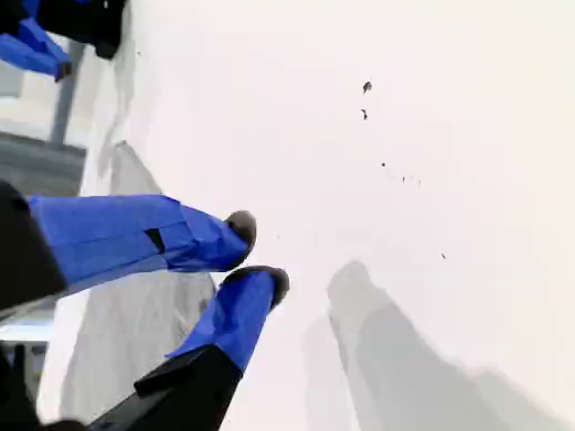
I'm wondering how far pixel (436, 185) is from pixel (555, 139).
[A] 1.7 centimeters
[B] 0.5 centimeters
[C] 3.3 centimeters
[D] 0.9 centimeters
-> C
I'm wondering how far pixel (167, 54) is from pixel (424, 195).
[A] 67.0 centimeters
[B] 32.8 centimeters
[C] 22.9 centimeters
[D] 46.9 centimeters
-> B
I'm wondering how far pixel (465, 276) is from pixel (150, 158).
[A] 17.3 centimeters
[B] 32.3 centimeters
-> B
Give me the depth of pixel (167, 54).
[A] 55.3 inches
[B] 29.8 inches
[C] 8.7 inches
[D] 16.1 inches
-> D
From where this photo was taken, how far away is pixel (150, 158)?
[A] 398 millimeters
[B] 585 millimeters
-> A
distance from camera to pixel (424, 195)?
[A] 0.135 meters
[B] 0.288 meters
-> A
